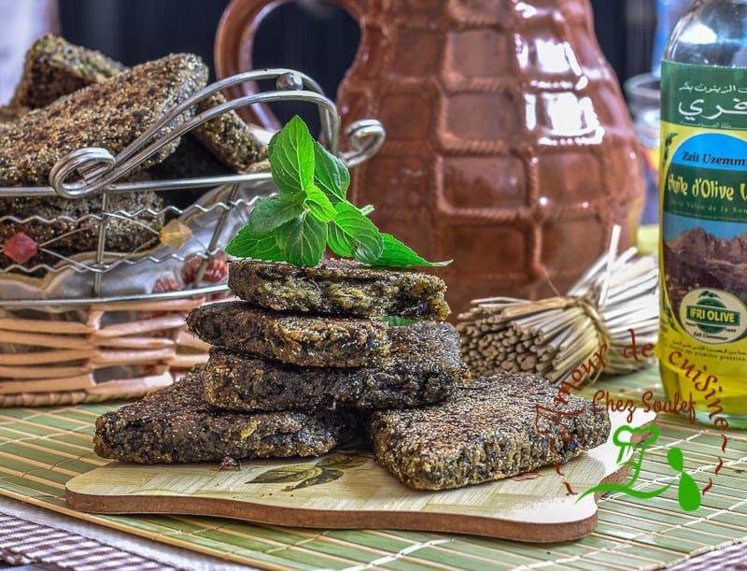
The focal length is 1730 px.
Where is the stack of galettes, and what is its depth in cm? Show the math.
Position in the image: (348, 383)
Edge pixels: (105, 413), (606, 417)
Span in pixels = √((606 - 105)² + (417 - 413)²) = 501 px
Real span ≈ 16.9 cm
Distance from the camera = focal length × real span / span in pixels = 1730 × 16.9 / 501 = 58.4 cm
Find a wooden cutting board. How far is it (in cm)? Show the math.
Position in the image: (360, 495)
Edge pixels: (66, 491), (622, 477)
Span in pixels = √((622 - 66)² + (491 - 477)²) = 556 px
Real span ≈ 18.1 cm
Distance from the camera = focal length × real span / span in pixels = 1730 × 18.1 / 556 = 56.3 cm
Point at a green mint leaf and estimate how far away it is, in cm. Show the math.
Position in the image: (401, 255)
Edge pixels: (383, 250), (447, 264)
Span in pixels = √((447 - 383)² + (264 - 250)²) = 66 px
Real span ≈ 2.3 cm
Distance from the camera = focal length × real span / span in pixels = 1730 × 2.3 / 66 = 60.3 cm
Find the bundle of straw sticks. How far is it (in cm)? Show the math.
Position in the image: (569, 324)
Edge pixels: (462, 354), (656, 298)
Span in pixels = √((656 - 462)² + (354 - 298)²) = 202 px
Real span ≈ 8.3 cm
Distance from the camera = focal length × real span / span in pixels = 1730 × 8.3 / 202 = 71.1 cm
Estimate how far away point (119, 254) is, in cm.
66.3
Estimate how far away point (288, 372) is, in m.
0.581
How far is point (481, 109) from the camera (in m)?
0.753
